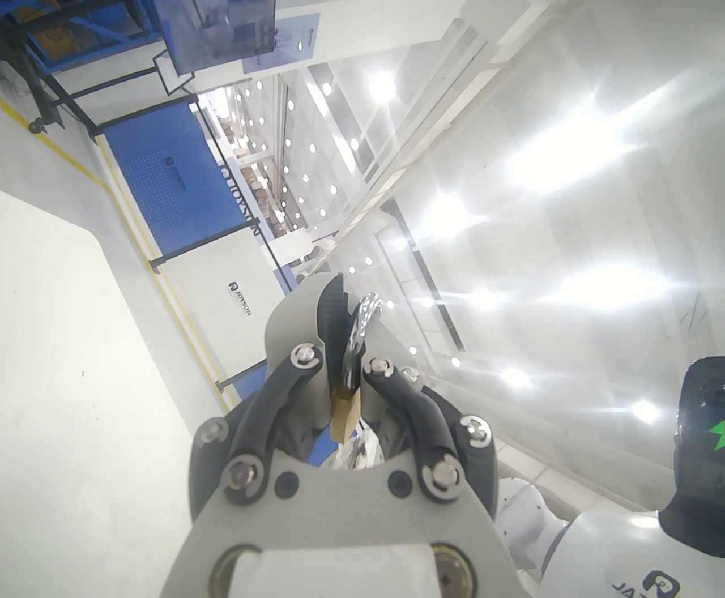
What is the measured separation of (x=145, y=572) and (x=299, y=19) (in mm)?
3415

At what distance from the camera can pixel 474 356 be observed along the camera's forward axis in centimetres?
528.7

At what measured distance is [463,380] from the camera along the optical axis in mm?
5817

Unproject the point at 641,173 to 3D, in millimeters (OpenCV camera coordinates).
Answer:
(2776, -1200, 2354)

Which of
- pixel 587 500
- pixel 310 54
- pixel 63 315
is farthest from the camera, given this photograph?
pixel 587 500

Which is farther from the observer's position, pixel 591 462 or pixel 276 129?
pixel 276 129

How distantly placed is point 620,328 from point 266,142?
7.641 metres

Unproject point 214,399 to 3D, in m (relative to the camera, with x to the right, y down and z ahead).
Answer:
(-1.419, 1.044, 2.743)

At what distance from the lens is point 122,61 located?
2010 mm

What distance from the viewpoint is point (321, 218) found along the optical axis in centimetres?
743.0

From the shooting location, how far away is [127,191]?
9.170ft

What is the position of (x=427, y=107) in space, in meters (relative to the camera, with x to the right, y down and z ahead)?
(1.018, -2.572, 3.565)

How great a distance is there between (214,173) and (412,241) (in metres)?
3.644

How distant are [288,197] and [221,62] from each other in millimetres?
5691

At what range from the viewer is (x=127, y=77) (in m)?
2.052

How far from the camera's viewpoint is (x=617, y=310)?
3.030 m

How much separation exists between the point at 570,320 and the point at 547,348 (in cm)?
61.9

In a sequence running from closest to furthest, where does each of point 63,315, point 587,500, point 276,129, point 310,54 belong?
1. point 63,315
2. point 310,54
3. point 587,500
4. point 276,129

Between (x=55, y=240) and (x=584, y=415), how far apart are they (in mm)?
5629

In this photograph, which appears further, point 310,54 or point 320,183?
point 320,183

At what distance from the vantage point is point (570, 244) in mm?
3174

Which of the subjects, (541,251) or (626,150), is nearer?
(626,150)

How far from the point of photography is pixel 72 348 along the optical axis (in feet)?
1.144
